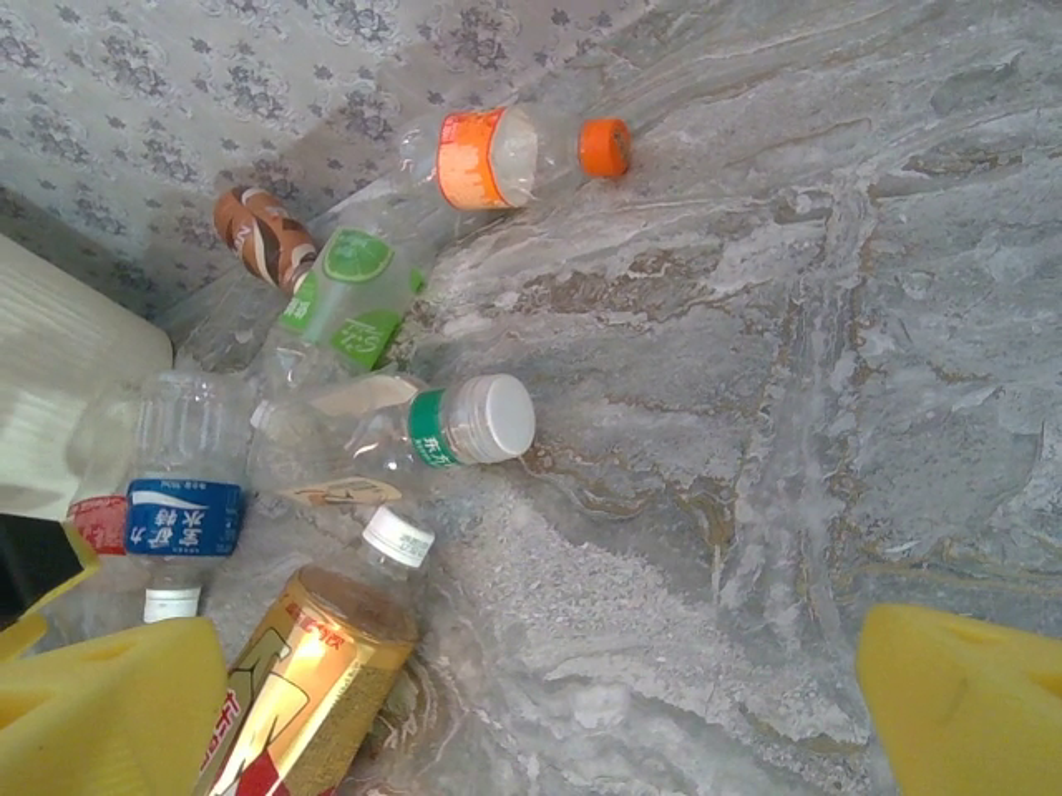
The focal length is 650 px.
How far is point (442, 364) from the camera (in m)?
0.391
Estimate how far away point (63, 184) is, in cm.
58.0
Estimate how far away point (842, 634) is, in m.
0.215
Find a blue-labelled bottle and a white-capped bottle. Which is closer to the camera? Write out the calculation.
Blue-labelled bottle: at (193, 430), depth ~ 41.4 cm
White-capped bottle: at (311, 456), depth ~ 35.4 cm
Comparison: 35.4 < 41.4
Closer to the camera: white-capped bottle
